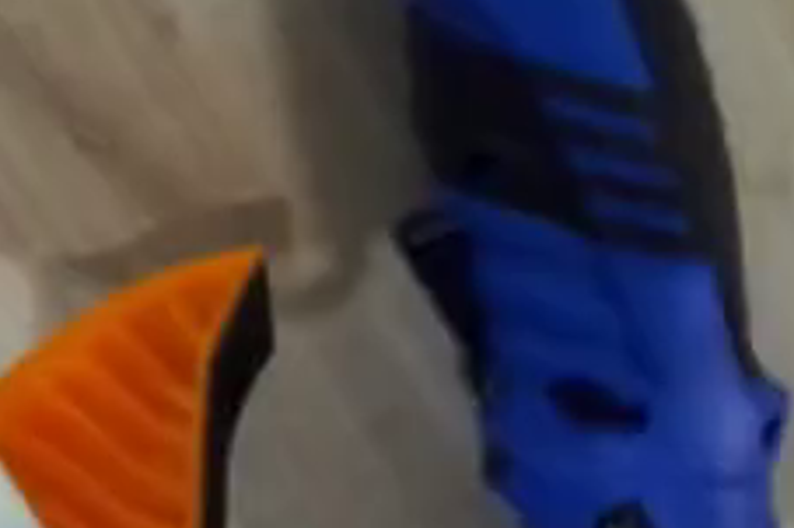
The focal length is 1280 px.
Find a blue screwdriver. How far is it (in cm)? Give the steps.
Location: (575, 316)
Edges: (471, 388), (746, 321)
Span in pixels = √((746 − 471)² + (388 − 321)²) = 283 px
Actual span ≈ 4.7 cm
Depth = focal length × actual span / span in pixels = 1280 × 4.7 / 283 = 21.3 cm
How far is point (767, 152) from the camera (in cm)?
24.2
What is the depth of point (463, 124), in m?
0.19
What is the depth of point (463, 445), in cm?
25.2
